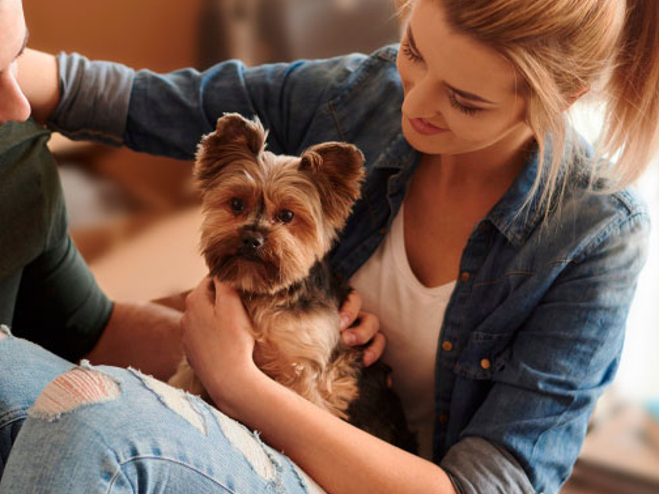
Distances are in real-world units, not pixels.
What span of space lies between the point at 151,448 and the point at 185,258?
2.04 m

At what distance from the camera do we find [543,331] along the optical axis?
52.8 inches

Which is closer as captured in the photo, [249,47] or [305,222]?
[305,222]

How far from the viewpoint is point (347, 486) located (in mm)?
1302

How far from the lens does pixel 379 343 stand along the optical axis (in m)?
1.48

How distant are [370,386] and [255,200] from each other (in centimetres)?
27

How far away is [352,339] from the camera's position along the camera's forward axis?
1.45m

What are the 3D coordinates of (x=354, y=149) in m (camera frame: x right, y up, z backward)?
(0.03, 0.11, -1.39)

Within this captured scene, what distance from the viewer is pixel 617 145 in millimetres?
1369

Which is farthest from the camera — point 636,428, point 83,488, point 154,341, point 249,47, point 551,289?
point 249,47

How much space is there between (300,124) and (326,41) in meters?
2.26

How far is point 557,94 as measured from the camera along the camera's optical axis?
1.31m

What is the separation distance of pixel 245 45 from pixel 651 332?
150 cm

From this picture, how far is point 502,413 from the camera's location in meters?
1.32

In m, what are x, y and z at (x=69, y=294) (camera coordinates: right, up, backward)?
(-0.35, -0.06, -1.62)

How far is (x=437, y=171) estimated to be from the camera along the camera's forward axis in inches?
59.5

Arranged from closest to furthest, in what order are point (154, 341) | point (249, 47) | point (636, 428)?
point (154, 341), point (636, 428), point (249, 47)

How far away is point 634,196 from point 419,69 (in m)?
0.29

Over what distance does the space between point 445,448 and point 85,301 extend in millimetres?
533

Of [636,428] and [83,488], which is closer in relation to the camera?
[83,488]

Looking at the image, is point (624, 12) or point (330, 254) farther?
point (330, 254)

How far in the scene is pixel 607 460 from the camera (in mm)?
2707

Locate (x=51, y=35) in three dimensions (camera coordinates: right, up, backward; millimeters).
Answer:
(-872, 663, -3847)
